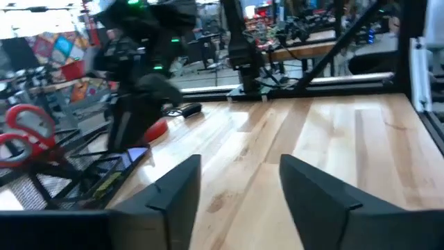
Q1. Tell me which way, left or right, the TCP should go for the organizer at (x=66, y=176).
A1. left

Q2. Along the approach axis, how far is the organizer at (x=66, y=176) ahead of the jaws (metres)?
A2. 0.194

